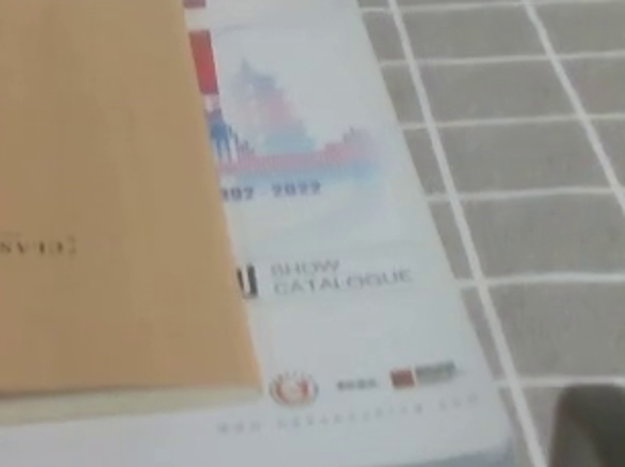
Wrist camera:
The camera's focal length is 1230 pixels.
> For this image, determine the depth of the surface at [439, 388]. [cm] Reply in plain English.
The z-distance from the camera to the surface at [439, 388] is 29.5 cm.
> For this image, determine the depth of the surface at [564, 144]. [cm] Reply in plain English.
The z-distance from the camera to the surface at [564, 144] is 39.5 cm.
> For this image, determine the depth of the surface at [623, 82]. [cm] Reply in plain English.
The z-distance from the camera to the surface at [623, 82] is 42.4 cm.
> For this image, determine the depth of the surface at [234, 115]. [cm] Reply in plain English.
The z-distance from the camera to the surface at [234, 115] is 38.0 cm.
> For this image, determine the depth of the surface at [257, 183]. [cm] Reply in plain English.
The z-distance from the camera to the surface at [257, 183] is 35.3 cm.
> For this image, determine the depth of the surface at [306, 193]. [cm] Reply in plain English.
The z-distance from the camera to the surface at [306, 193] is 35.1 cm.
